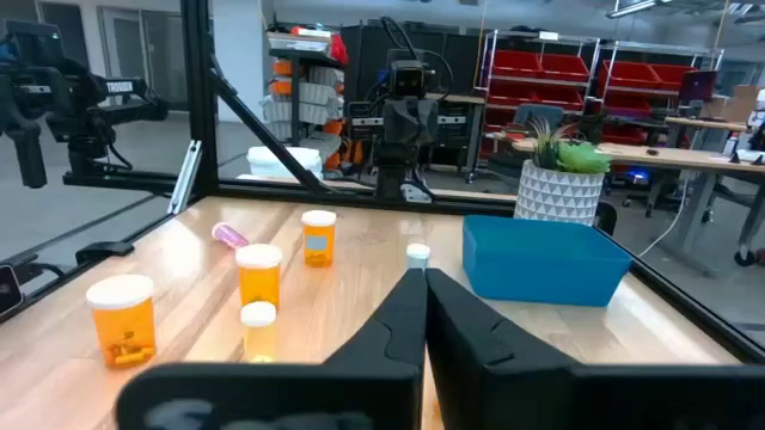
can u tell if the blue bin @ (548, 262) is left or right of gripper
right
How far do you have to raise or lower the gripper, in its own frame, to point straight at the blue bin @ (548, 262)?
0.148 meters down
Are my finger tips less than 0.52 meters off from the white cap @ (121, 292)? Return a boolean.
true
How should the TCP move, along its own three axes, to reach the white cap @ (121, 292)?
0.221 meters left, 0.108 meters down and 0.169 meters forward
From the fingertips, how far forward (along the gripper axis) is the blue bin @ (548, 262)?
0.301 meters
